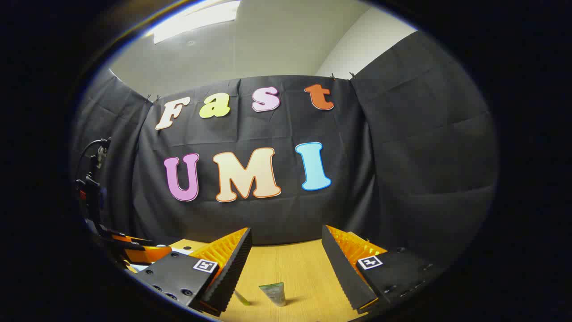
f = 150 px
Okay, point <238, 119> versus point <297, 269>: which one's closer to the camera?
point <297, 269>

When you look at this photo, can you tell me which of the two, point <257, 267> or point <382, 197>, is positioned farther away from the camera that took it?
point <382, 197>

What's the distance from my viewpoint to point <265, 63>?
184.0 cm

How far is point <243, 150> from me, looking through this camera?
78.1 cm

